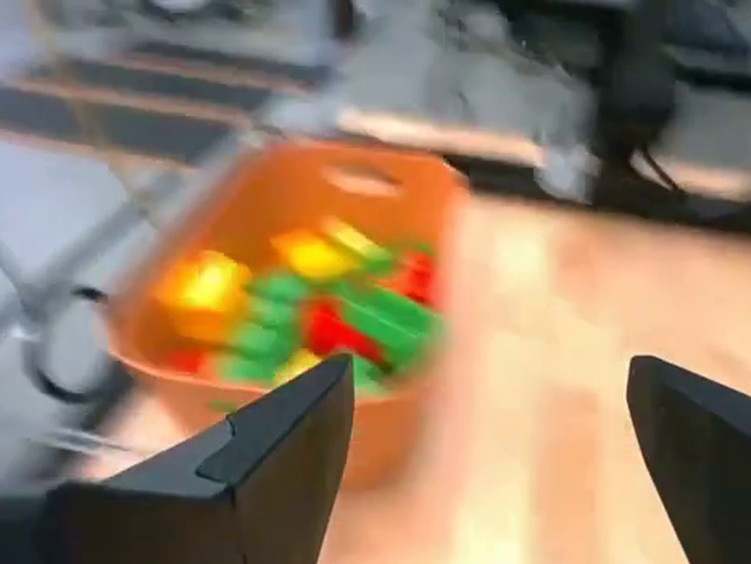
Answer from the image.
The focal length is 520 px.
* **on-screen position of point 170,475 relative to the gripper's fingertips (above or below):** Below
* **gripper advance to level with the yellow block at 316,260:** 35.2 centimeters
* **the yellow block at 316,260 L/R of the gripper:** Left
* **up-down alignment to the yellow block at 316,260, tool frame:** 7.4 centimeters down
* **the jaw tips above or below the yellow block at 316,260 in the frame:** Below
